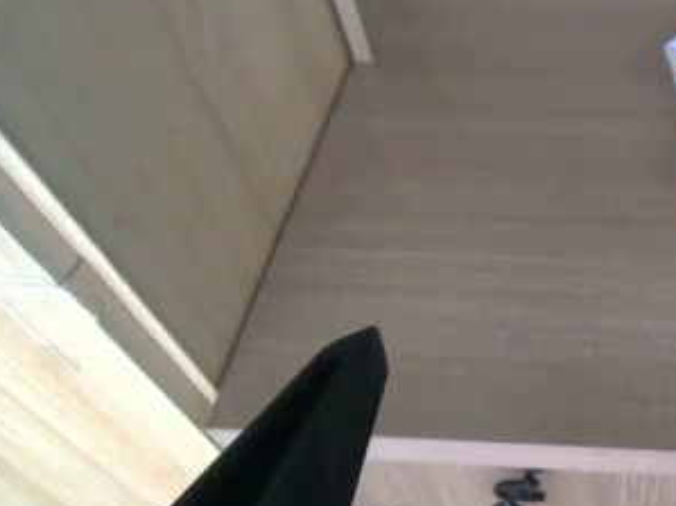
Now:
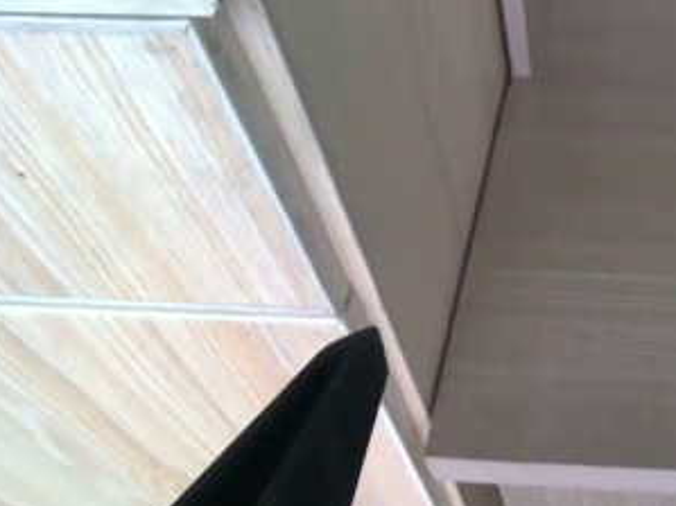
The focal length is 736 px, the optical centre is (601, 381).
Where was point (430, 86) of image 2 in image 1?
[200, 68]
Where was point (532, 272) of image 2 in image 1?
[339, 251]
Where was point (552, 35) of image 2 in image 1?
[400, 22]
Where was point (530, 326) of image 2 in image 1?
[328, 302]
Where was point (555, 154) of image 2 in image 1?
[381, 138]
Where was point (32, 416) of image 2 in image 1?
out of view
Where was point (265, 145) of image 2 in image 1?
out of view
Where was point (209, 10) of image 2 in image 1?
out of view
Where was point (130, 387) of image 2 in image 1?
out of view
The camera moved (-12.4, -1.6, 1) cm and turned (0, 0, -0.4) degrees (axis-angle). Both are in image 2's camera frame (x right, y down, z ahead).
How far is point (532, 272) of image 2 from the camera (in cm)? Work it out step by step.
Match in image 1: (339, 251)
Lens distortion: small
Without the rotation = (339, 251) rotated by (0, 0, 0.4) degrees = (340, 249)
Disparity in x = 340 - 532 = -192 px
Pixels from centre = 340 - 601 = -261 px
Depth = (focal length × move right - pixels from centre × move ahead) / disparity = (736 × (-12.4) - (-261) × 1) / (-192) = (-9126.4 - (-261)) / (-192) = -8865.4 / (-192) = 46.2 cm
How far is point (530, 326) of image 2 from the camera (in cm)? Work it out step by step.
Match in image 1: (328, 302)
Lens distortion: small
Without the rotation = (328, 302) rotated by (0, 0, 0.4) degrees = (329, 300)
Disparity in x = 329 - 530 = -201 px
Pixels from centre = 329 - 601 = -272 px
Depth = (focal length × move right - pixels from centre × move ahead) / disparity = (736 × (-12.4) - (-272) × 1) / (-201) = (-9126.4 - (-272)) / (-201) = -8854.4 / (-201) = 44.1 cm
